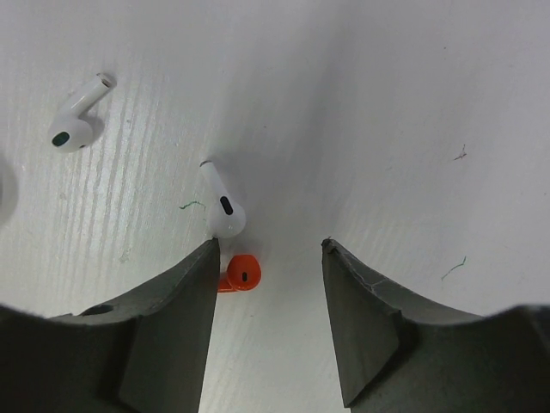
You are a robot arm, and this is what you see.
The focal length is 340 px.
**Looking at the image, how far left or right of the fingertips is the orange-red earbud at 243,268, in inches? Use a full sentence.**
For the fingers to line up with the orange-red earbud at 243,268, the hand should shift 0.5 in left.

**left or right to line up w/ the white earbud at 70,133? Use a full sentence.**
Relative to my fingers, the white earbud at 70,133 is on my left.

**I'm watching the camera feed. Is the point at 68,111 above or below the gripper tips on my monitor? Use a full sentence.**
In the photo, the point at 68,111 is above the gripper tips.

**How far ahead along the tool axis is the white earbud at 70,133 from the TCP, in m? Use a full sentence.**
Only counting the approach direction, the white earbud at 70,133 is forward of the fingertip plane by 0.013 m.

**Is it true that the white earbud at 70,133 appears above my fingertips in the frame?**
Yes.

